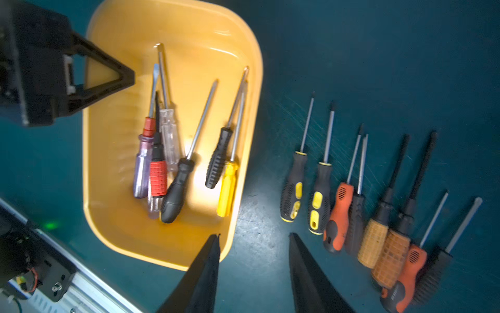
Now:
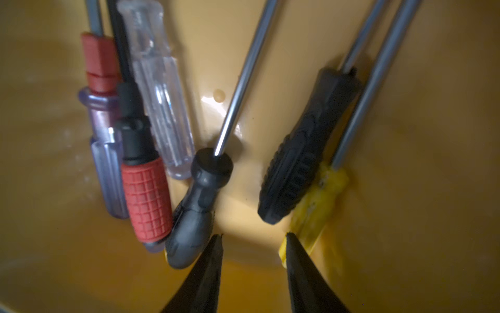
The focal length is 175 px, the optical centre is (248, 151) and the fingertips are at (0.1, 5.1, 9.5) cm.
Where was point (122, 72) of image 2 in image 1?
[156, 128]
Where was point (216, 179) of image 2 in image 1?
[188, 167]
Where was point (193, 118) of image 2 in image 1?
[180, 146]
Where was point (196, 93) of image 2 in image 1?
[182, 137]
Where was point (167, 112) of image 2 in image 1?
[171, 143]
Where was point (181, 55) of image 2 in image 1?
[177, 123]
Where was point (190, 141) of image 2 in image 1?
[178, 155]
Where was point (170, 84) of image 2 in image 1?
[173, 133]
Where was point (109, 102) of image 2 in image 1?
[149, 139]
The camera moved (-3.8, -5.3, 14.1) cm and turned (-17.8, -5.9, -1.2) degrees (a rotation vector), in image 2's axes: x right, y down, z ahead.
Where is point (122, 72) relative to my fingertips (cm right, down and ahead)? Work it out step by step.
In image 1: (156, 128)
Lens distortion: small
Without the rotation = (156, 128) rotated by (17.8, 5.9, 1.2) degrees = (172, 69)
Parallax in x = 172 − 122 = 50 px
Pixels from centre = 172 − 248 = -76 px
Depth = (focal length × move right − pixels from centre × move ahead) / parallax = (175 × (-3.8) − (-76) × 14.1) / 50 = (-665 − (-1071.6)) / 50 = 406.6 / 50 = 8.1 cm
Right of the camera ≈ -5.9 cm
Down from the camera ≈ -3.4 cm
From the fingertips = (right, down, depth) − fingertips = (-5.9, -3.4, 8.1) − (0.1, 5.1, 9.5) = (-6.0, -8.5, -1.4) cm
Would closing now pinch that exact spot? no
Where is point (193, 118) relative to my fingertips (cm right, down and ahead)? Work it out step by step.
In image 1: (180, 146)
Lens distortion: small, but non-square pixels can throw off triangulation
Depth ≈ 10.0 cm
Right of the camera = (x − centre x) × depth / focal length = (193 − 248) × 10.0 / 175 = -3.1 cm
Down from the camera = (y − centre y) × depth / focal length = (118 − 151) × 10.0 / 175 = -1.9 cm
From the fingertips = (right, down, depth) − fingertips = (-3.1, -1.9, 10.0) − (0.1, 5.1, 9.5) = (-3.2, -7.0, 0.5) cm
Would closing now pinch that exact spot? no
